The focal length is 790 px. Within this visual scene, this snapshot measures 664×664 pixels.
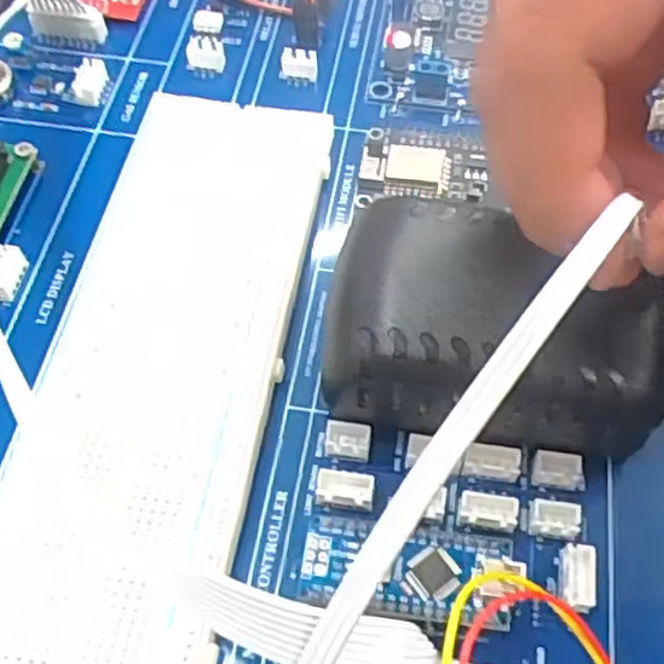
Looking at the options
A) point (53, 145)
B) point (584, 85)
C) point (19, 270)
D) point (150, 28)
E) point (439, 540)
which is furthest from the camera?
point (150, 28)

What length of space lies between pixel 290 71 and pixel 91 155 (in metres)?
0.067

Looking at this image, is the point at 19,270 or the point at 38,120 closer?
the point at 19,270

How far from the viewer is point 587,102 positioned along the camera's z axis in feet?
0.426

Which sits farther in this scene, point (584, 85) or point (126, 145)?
point (126, 145)

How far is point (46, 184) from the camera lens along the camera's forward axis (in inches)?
9.28

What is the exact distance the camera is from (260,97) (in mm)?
257

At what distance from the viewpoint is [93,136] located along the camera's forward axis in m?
0.244

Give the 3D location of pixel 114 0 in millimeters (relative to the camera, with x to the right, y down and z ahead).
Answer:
(-73, -111, 268)

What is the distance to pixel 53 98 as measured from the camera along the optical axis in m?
0.251

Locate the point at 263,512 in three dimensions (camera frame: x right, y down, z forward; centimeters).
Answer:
(-1.6, 4.2, 18.7)

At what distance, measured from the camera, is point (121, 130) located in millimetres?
245

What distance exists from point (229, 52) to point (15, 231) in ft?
0.292

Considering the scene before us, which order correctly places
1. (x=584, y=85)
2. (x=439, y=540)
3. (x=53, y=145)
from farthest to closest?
(x=53, y=145)
(x=439, y=540)
(x=584, y=85)

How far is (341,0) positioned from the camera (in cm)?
26.6

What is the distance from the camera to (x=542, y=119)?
13.1cm

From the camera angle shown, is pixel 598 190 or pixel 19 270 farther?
pixel 19 270

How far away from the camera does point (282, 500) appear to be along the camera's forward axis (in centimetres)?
18.8

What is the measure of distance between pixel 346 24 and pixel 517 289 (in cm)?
13.0

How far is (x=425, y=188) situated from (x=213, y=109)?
7.1cm

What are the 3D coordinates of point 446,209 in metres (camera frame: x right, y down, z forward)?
(0.027, -0.029, 0.183)

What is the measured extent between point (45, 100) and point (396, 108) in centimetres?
10.9

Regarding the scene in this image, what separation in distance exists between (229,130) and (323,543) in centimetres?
12.6
